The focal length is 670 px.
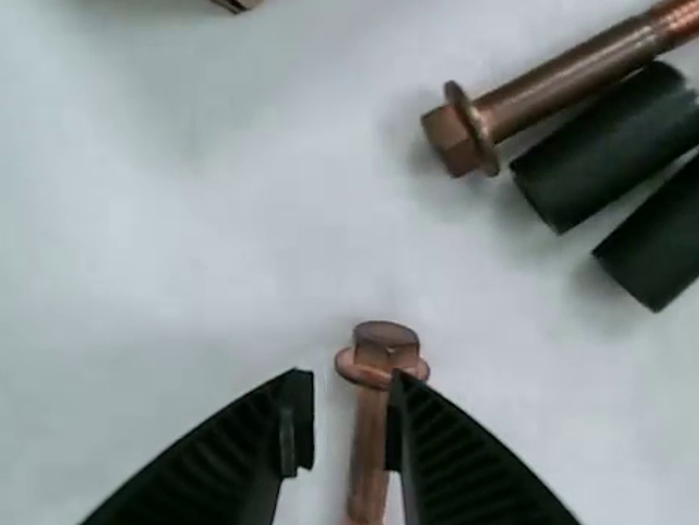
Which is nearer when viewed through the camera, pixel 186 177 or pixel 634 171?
pixel 634 171

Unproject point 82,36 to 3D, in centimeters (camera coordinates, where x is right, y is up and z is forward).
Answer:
(-6.0, 5.1, 15.3)

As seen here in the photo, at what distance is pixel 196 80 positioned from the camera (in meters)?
0.15

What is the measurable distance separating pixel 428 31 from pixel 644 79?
0.04m

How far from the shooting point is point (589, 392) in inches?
5.95

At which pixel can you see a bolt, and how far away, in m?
(365, 504), 0.156 m

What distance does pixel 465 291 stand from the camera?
15.1 cm

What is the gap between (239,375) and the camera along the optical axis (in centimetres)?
16.0

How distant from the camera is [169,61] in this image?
15.2 centimetres

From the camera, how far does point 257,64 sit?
150 millimetres

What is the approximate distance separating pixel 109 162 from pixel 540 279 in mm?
102

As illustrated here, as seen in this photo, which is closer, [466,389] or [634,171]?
[634,171]

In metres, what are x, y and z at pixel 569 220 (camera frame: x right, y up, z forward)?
(0.043, 0.008, 0.131)

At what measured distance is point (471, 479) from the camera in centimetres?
10.0

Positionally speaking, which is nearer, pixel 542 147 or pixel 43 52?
pixel 542 147

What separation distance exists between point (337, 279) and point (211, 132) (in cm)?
4.4

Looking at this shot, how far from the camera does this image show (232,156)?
153mm

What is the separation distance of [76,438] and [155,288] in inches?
1.77
